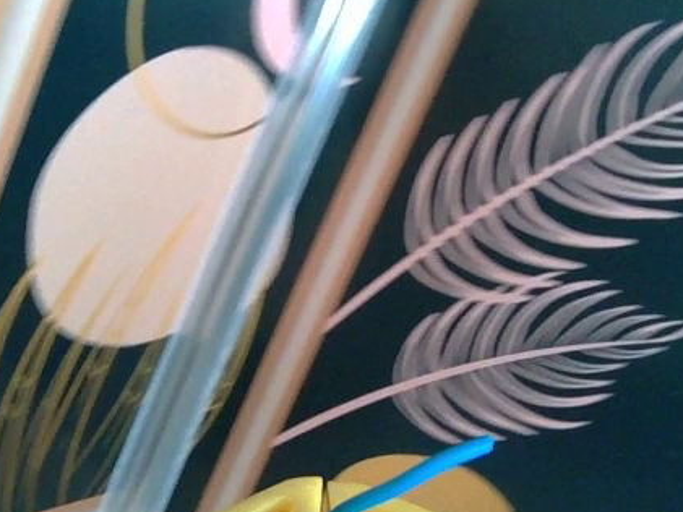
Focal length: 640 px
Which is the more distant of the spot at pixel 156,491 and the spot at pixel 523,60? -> The spot at pixel 156,491, I'd say.
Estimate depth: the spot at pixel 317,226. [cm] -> The camera is 56.1 centimeters from the spot at pixel 317,226.
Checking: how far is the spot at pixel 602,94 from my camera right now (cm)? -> Approximately 46.6 centimeters.
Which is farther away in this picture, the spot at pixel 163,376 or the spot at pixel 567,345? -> The spot at pixel 163,376 is further away.
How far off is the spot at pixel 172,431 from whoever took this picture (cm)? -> It's about 59.0 centimeters away.
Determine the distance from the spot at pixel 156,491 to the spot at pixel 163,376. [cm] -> About 11.8 centimeters apart.
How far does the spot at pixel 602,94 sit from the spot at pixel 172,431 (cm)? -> approx 46.0 centimeters
